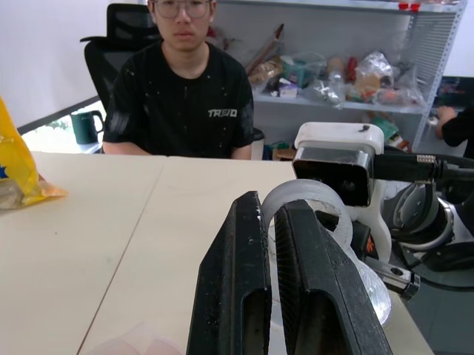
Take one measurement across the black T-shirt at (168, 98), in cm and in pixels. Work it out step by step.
Actual size ≈ 43.5 cm
Opposite edges: (111, 96), (253, 103)
Apparent size = sqrt((253 - 111)^2 + (103 - 96)^2) = 142 px
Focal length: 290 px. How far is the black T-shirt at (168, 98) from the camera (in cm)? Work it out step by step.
Distance from the camera = focal length * actual size / apparent size = 290 * 43.5 / 142 = 88.8 cm
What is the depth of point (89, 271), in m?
0.375
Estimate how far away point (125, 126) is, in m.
0.883
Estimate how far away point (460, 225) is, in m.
0.312
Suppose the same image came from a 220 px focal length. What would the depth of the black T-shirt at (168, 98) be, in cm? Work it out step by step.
Distance from the camera = focal length * actual size / apparent size = 220 * 43.5 / 142 = 67.4 cm
